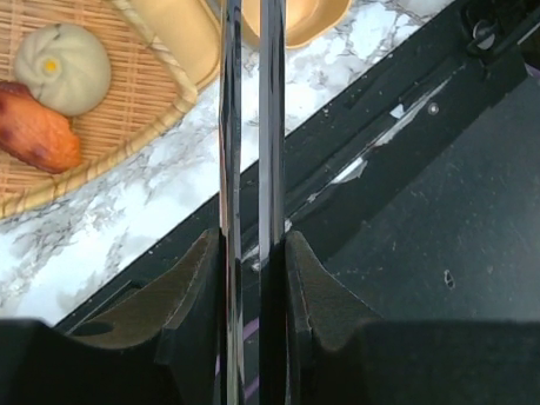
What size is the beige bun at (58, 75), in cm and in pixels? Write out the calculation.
Real span ≈ 5.5 cm
Endpoints: (41, 102), (88, 31)
Span in the image = sqrt((88 - 41)^2 + (102 - 31)^2) = 85 px
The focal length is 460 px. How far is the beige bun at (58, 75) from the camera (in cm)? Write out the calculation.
Distance = focal length * real span / span in the image = 460 * 5.5 / 85 = 29.8 cm
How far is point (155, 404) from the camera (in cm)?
6.5
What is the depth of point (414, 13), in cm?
44.9
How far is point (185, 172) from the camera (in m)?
0.380
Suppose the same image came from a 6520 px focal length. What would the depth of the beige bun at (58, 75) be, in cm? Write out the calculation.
Distance = focal length * real span / span in the image = 6520 * 5.5 / 85 = 421.9 cm
